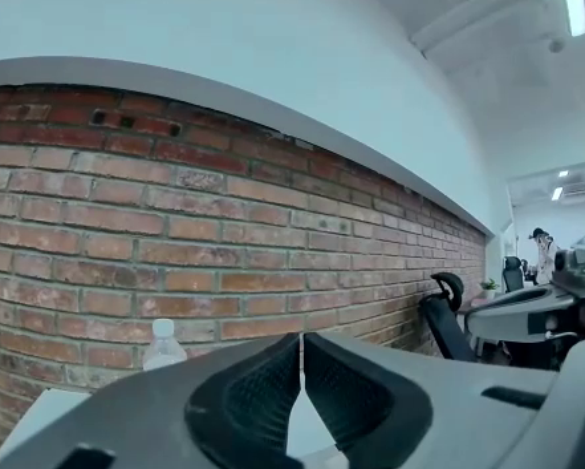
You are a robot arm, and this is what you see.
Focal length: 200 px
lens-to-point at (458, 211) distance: 1088 millimetres
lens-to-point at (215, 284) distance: 441 millimetres
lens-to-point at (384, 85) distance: 670 millimetres
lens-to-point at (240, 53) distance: 363 millimetres
